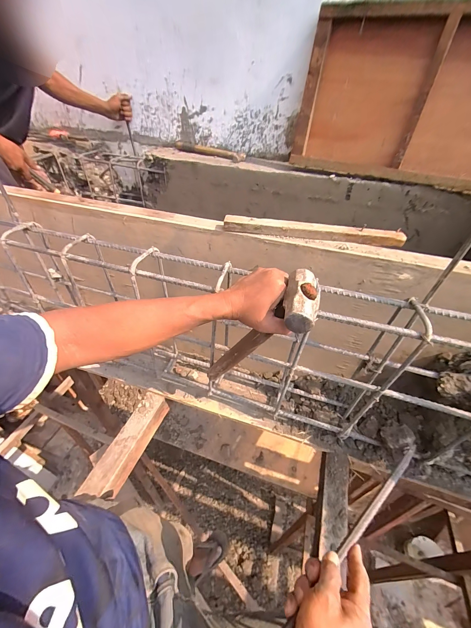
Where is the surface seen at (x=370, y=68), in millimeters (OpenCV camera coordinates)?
(400, -728, 756)

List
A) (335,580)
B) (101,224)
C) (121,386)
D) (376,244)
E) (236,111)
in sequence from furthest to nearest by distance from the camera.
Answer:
1. (121,386)
2. (236,111)
3. (101,224)
4. (376,244)
5. (335,580)

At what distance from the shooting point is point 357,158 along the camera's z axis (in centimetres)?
88.1

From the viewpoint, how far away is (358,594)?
29.6 centimetres

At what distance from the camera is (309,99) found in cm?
83.3

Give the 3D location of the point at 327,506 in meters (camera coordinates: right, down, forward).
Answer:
(0.188, 0.392, 0.518)

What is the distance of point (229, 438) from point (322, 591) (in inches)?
57.02

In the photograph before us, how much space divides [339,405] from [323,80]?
3.168ft

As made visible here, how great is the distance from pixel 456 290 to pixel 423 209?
575 mm

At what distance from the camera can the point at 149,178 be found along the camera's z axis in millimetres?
1189

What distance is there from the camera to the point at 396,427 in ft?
1.687

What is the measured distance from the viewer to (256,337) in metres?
0.415

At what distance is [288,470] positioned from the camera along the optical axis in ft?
4.905

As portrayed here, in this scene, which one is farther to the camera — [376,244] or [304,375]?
[304,375]

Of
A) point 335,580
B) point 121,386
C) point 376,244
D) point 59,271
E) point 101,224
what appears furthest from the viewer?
point 121,386

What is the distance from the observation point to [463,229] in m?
0.841

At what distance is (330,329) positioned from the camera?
1.890 feet

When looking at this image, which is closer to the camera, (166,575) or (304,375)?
(166,575)

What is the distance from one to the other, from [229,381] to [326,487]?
1.077 feet

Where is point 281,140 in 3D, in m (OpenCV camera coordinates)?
(0.179, -0.675, 0.989)

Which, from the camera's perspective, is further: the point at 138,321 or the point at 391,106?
the point at 391,106

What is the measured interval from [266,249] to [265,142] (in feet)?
2.493

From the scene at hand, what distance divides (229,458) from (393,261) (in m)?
1.490
